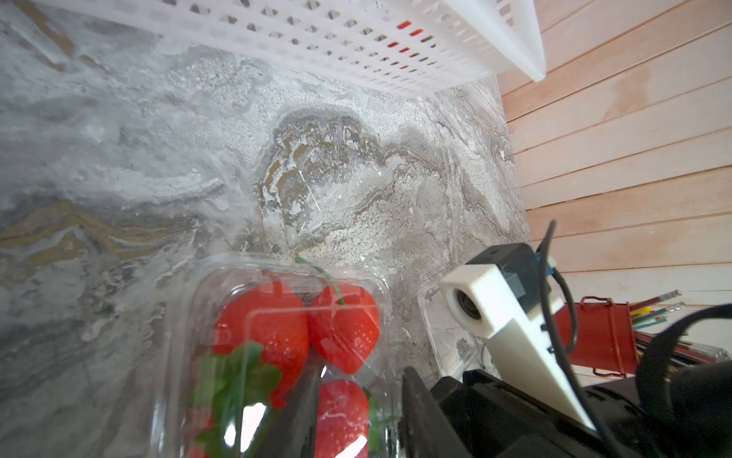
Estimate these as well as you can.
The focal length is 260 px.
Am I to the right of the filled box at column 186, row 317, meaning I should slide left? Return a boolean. true
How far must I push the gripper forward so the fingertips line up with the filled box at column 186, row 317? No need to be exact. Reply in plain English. Around 2 cm to go.
